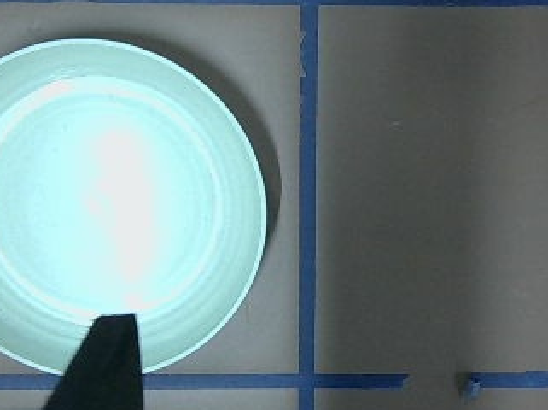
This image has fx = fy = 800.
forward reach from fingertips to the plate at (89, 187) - 29.8 cm
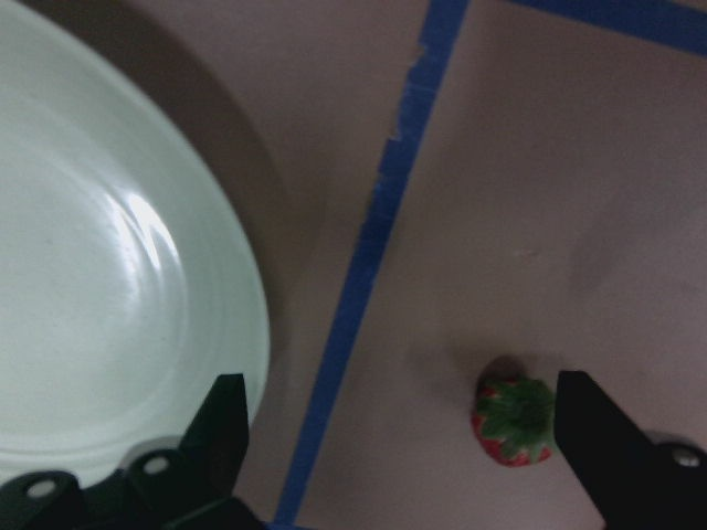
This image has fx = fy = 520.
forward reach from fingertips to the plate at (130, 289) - 0.7 cm
